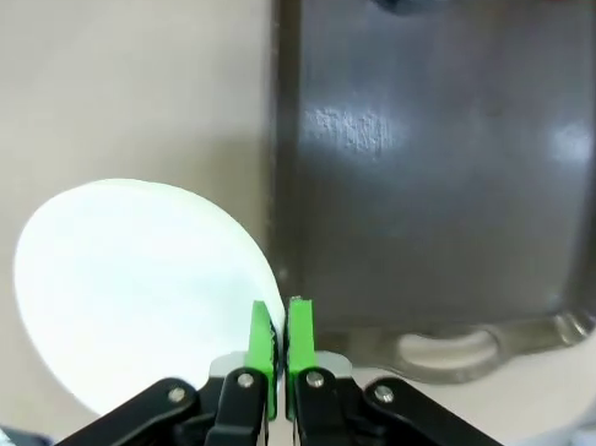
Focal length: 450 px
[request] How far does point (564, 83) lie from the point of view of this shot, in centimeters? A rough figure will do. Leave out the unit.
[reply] 29
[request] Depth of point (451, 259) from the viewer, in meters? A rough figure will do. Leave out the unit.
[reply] 0.32
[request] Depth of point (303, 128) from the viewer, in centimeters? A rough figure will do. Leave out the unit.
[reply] 29
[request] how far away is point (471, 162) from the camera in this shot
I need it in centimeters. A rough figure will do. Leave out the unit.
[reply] 30
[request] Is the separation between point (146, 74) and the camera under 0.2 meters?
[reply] no
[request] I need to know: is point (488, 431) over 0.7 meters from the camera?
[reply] no
